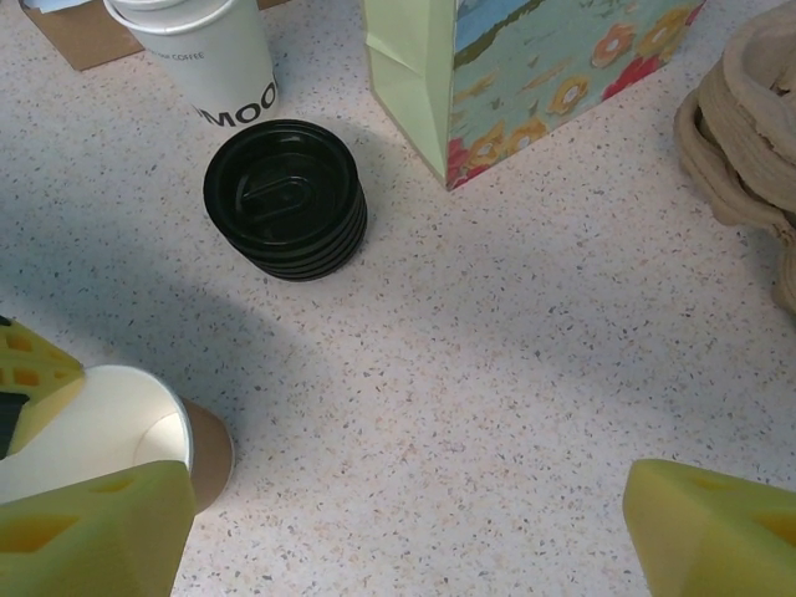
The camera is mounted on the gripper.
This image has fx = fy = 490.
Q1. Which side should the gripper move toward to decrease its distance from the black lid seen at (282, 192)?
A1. left

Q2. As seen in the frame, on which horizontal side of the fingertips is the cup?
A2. left

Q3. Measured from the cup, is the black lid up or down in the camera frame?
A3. up

